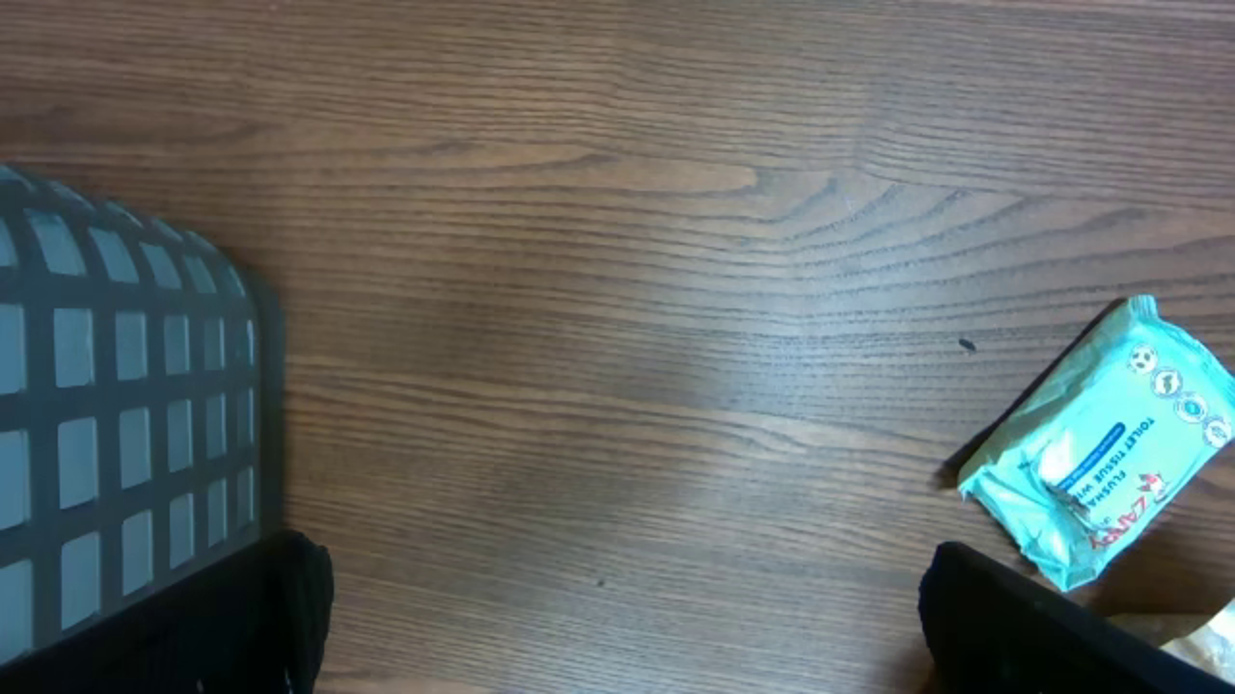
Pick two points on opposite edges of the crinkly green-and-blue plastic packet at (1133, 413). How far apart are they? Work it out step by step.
True span ≈ 12.0 cm
Endpoints: (1014, 536), (1199, 345)
Span in the image = √((1199 − 1014)² + (536 − 345)²) = 266 px
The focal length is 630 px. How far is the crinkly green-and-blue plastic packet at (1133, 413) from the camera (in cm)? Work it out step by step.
Depth = focal length × true span / span in the image = 630 × 12.0 / 266 = 28.4 cm
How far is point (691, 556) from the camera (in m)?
0.320
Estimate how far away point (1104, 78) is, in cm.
29.9
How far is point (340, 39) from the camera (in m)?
0.326
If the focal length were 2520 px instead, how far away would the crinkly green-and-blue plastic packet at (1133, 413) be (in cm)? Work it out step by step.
Depth = focal length × true span / span in the image = 2520 × 12.0 / 266 = 113.7 cm
